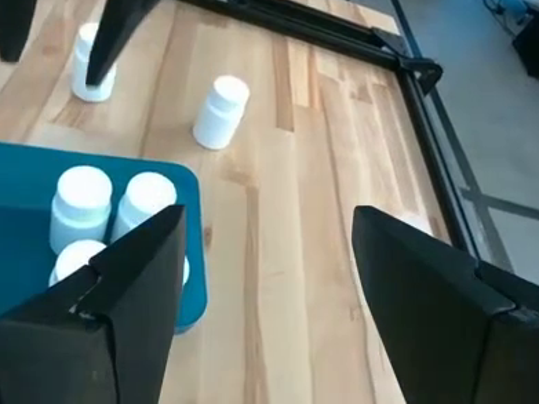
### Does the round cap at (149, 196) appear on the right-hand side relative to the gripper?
No

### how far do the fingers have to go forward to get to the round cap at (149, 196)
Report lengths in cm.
19.1

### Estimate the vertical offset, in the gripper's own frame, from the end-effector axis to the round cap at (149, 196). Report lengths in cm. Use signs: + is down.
8.5

